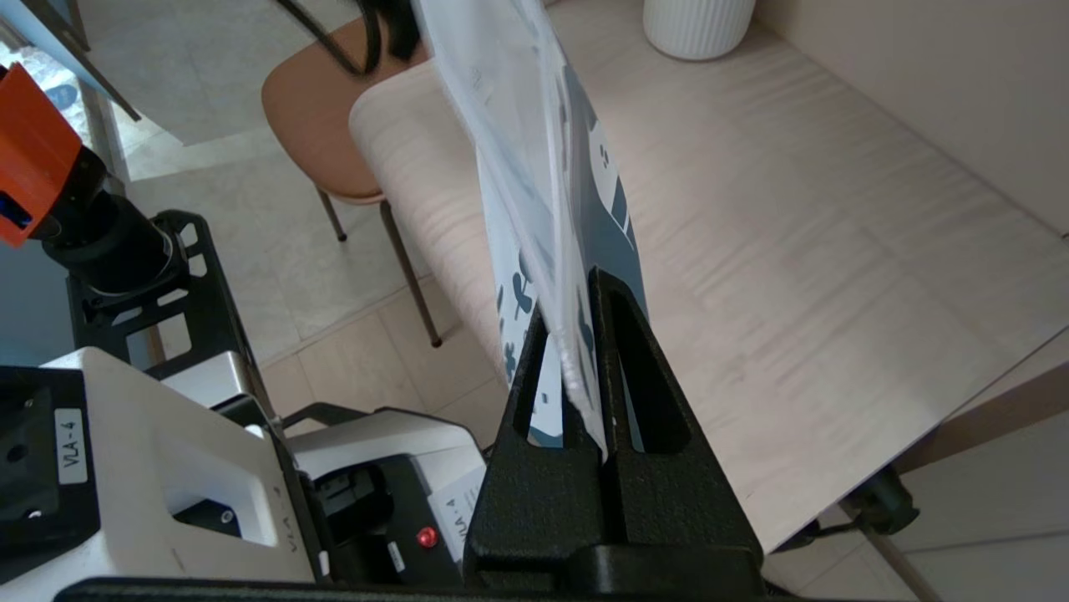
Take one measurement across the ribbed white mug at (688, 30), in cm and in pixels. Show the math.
Physical size: about 8.4 cm
Edge pixels: (645, 30), (746, 30)
Apparent size = 746 - 645 = 101 px
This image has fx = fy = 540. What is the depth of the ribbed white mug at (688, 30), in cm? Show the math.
Distance = focal length * physical size / apparent size = 540 * 8.4 / 101 = 44.9 cm
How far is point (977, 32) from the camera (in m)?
0.357
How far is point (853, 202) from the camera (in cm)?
37.0
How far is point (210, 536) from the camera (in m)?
0.327
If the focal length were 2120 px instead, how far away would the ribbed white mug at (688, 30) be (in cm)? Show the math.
Distance = focal length * physical size / apparent size = 2120 * 8.4 / 101 = 176.3 cm
